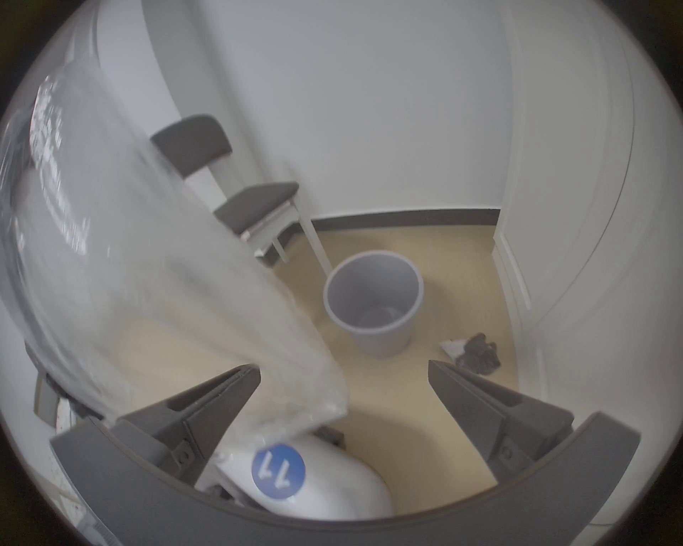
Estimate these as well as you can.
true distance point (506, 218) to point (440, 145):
368mm
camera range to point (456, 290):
585mm
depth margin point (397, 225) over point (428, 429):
554mm
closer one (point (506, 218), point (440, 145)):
Point (506, 218)
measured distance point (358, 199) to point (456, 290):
600mm
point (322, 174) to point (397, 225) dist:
444mm
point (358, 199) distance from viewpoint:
859mm
